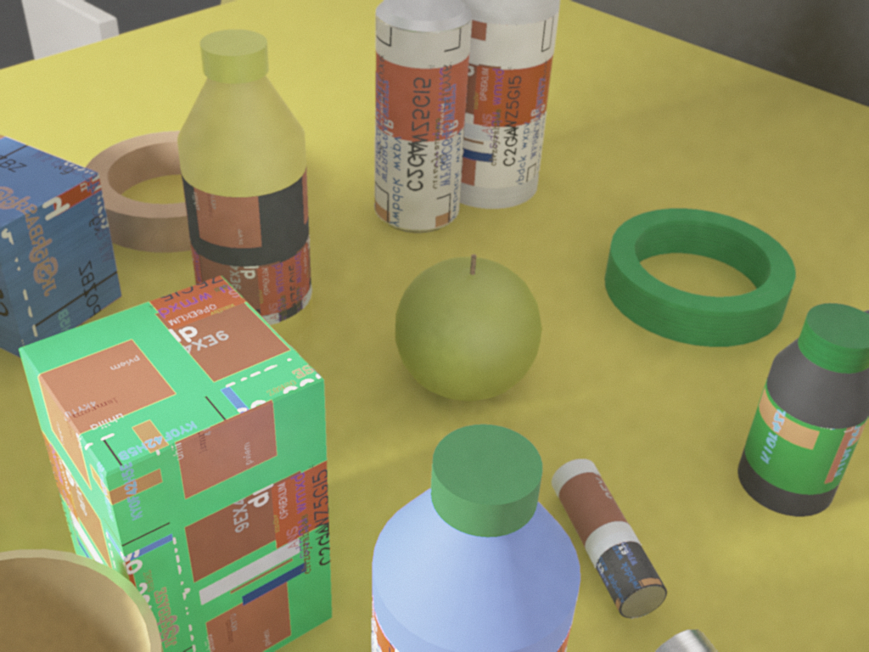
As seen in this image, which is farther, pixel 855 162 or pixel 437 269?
pixel 855 162

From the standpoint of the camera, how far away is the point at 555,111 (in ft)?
2.47

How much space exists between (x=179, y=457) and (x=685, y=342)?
1.066 ft

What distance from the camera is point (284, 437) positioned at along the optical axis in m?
0.32

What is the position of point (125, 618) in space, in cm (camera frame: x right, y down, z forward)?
(-9.4, 8.9, 30.3)

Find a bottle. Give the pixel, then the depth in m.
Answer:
(248, 183), 0.461 m

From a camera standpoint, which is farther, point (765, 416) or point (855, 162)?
point (855, 162)

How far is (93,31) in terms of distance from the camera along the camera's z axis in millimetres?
1662

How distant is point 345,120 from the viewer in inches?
28.63

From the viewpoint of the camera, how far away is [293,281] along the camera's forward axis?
1.668 ft

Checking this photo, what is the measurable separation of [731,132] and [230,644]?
0.54 metres

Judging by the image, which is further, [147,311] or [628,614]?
[628,614]

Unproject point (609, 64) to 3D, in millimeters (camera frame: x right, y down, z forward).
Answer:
(145, -216, 826)

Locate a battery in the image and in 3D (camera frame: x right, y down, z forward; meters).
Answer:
[608, 539], at (0.071, 0.087, 0.407)

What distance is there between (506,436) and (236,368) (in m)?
0.09

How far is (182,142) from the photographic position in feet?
1.53

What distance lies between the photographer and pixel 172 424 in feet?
0.97

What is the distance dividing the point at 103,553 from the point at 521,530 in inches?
5.81

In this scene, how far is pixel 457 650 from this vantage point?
0.27m
